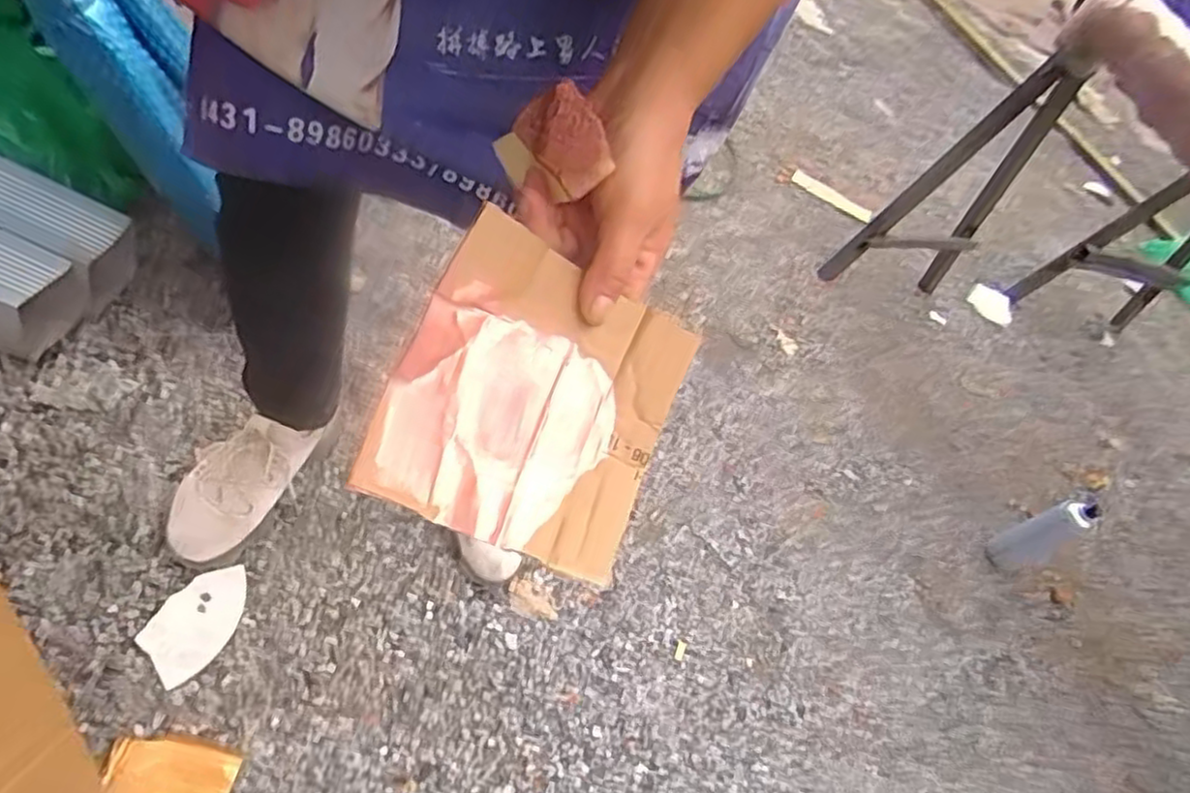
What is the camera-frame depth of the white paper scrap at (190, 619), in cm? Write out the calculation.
Edges: (246, 572), (152, 666)
True size parallel to the image plane: about 14.8 cm
Apparent size = sqrt((246 - 152)^2 + (666 - 572)^2) = 133 px
Focal length: about 710 px
Depth = focal length * true size / apparent size = 710 * 14.8 / 133 = 79.0 cm
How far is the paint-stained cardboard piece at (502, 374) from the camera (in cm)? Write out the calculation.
Edges: (625, 299), (492, 563)
True size parallel to the image plane: about 15.5 cm
Apparent size = sqrt((625 - 492)^2 + (563 - 299)^2) = 296 px
Depth = focal length * true size / apparent size = 710 * 15.5 / 296 = 37.2 cm
